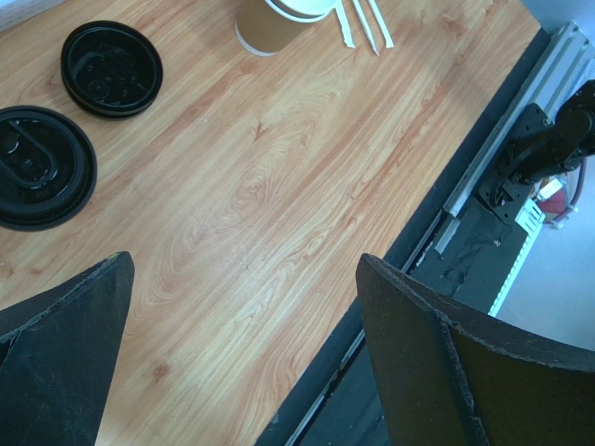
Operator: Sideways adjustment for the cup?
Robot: right by 3.6 cm
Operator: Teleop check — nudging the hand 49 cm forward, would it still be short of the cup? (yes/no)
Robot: no
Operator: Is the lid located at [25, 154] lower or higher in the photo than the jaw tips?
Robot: higher
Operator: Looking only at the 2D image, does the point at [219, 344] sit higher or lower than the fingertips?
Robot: lower
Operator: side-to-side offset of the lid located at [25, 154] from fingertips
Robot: left by 15.1 cm
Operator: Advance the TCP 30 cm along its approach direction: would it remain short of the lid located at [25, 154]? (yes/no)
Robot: no
